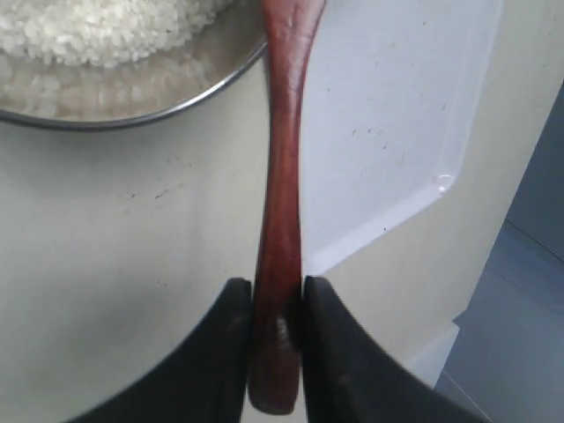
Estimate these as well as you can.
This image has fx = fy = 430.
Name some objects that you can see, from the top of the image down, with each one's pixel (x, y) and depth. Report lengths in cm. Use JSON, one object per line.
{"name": "white rice", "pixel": [109, 33], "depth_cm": 14.2}
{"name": "metal bowl", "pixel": [162, 85], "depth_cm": 15.3}
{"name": "white plastic tray", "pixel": [393, 88], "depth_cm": 30.2}

